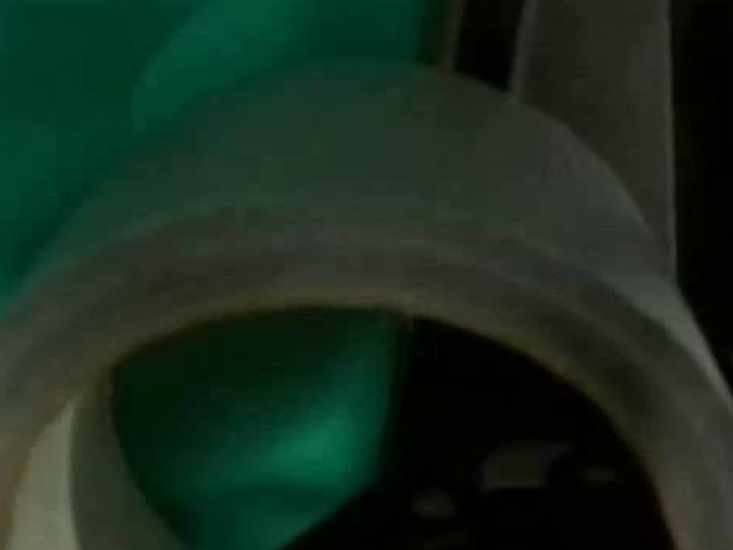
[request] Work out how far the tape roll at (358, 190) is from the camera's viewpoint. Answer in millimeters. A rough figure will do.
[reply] 115 millimeters.
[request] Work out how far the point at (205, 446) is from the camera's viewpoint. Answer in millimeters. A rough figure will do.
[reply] 187 millimeters.
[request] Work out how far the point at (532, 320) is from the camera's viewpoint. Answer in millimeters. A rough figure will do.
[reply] 115 millimeters.
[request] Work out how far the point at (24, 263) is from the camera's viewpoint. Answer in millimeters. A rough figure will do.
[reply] 164 millimeters.
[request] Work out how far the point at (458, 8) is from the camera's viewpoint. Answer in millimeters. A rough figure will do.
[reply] 153 millimeters.
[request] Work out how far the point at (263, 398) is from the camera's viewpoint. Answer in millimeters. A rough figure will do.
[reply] 185 millimeters.
